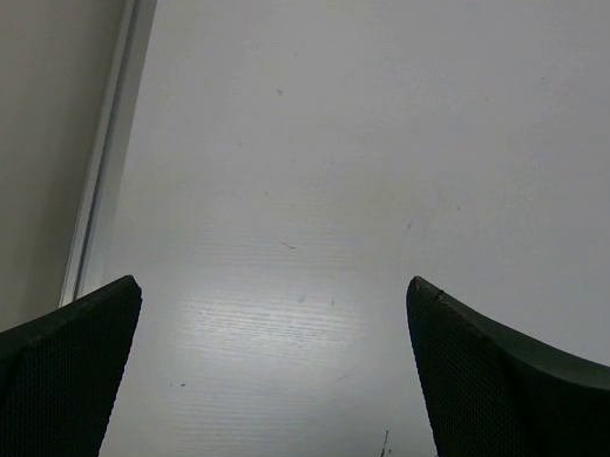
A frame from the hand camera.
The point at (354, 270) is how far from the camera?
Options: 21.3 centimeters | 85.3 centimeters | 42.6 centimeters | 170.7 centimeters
42.6 centimeters
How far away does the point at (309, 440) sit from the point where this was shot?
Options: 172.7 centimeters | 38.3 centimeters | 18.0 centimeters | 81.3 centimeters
38.3 centimeters
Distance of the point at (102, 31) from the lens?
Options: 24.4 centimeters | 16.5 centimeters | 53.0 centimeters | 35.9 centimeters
53.0 centimeters
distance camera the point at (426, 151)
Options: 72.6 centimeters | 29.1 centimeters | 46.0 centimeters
46.0 centimeters
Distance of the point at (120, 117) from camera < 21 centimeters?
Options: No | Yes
No
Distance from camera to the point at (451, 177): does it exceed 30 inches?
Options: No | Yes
No
